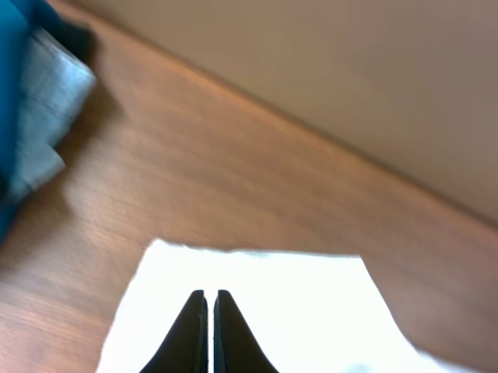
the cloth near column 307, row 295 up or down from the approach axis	down
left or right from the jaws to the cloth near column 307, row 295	right
